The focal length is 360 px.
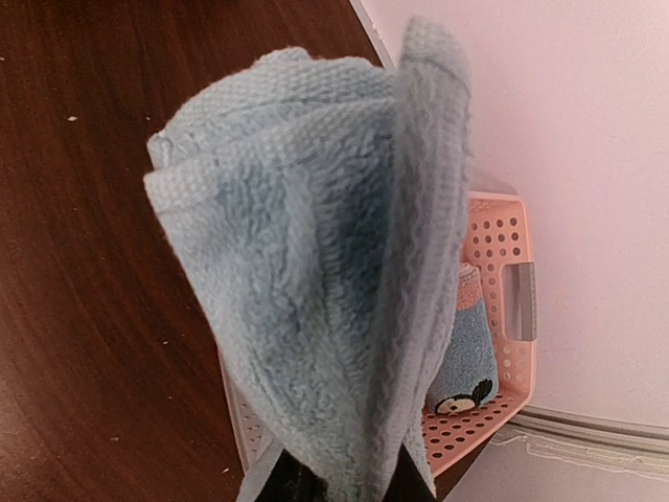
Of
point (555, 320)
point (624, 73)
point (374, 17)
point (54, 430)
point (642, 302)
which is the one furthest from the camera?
point (555, 320)

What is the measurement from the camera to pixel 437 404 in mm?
296

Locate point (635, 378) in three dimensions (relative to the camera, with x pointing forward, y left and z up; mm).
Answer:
(303, -356, -155)

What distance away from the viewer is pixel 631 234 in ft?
0.844

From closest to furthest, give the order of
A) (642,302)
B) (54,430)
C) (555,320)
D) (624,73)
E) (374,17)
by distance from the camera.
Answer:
(54,430) < (624,73) < (642,302) < (374,17) < (555,320)

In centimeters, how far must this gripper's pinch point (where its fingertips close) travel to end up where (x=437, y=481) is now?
35.4

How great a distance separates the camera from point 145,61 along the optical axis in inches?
7.97

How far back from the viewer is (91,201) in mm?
183

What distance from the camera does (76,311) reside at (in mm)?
174

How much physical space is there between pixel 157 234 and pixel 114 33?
0.506 feet

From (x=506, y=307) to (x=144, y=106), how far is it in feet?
1.176

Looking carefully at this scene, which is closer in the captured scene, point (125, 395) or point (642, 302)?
point (125, 395)

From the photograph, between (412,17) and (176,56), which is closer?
(176,56)

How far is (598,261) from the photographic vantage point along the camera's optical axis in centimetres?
29.6

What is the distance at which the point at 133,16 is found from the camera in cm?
19.4

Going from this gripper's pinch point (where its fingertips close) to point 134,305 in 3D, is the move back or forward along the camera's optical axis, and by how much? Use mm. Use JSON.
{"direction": "forward", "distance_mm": 104}

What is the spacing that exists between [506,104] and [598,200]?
0.128m

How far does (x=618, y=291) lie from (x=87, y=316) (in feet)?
1.507

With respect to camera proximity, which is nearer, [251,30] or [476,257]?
[251,30]

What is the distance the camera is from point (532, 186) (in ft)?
1.041

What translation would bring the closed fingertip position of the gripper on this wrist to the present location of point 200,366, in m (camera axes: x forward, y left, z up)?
(0.125, 0.095, -0.024)

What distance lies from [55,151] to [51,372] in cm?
13.9

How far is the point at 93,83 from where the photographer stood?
181 mm

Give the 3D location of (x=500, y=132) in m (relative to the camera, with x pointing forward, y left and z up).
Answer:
(0.315, -0.160, 0.116)

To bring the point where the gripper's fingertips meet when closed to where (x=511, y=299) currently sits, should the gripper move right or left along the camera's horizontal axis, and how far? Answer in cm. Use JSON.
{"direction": "right", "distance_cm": 16.9}

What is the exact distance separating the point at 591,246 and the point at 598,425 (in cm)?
27.5

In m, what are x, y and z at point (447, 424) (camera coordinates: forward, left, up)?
(0.285, -0.098, -0.158)
